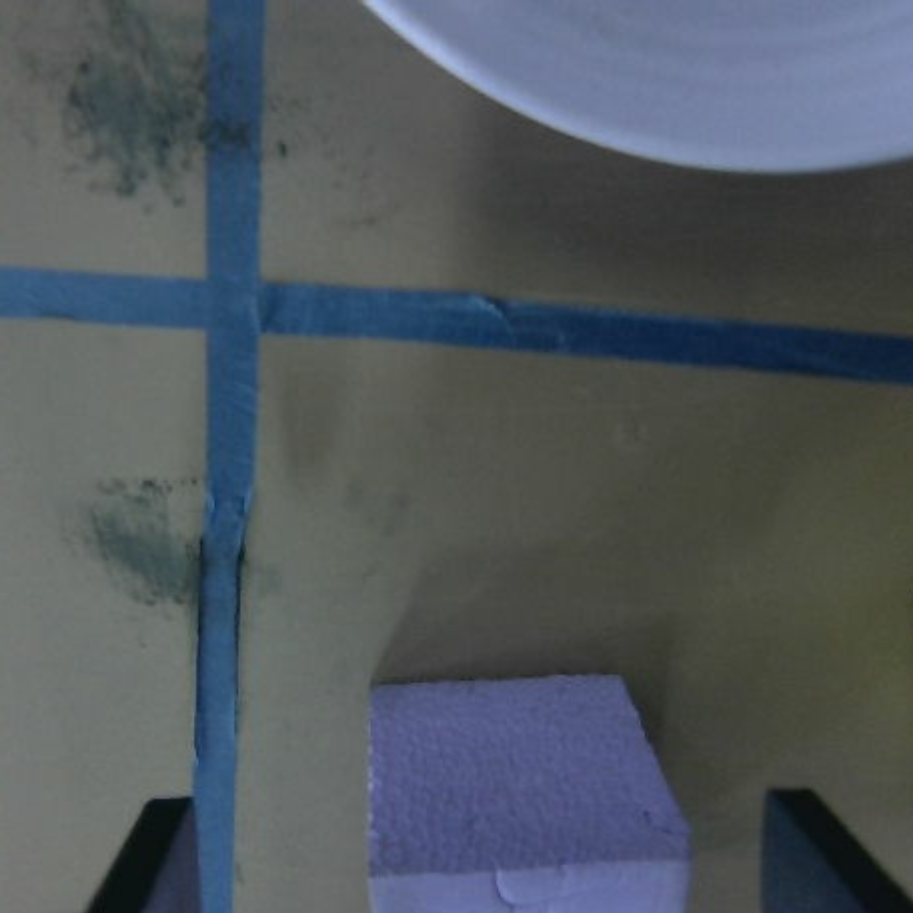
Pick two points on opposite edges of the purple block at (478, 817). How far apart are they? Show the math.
Actual size ≈ 5.7 cm
Opposite edges: (369, 817), (681, 817)
Apparent size = 681 − 369 = 312 px
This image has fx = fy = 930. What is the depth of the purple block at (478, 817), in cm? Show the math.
Depth = focal length × actual size ÷ apparent size = 930 × 5.7 ÷ 312 = 17.0 cm
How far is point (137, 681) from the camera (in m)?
0.213
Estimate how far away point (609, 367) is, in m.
0.188
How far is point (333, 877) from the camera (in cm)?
23.7
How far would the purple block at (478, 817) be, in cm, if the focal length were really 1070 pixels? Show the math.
Depth = focal length × actual size ÷ apparent size = 1070 × 5.7 ÷ 312 = 19.5 cm
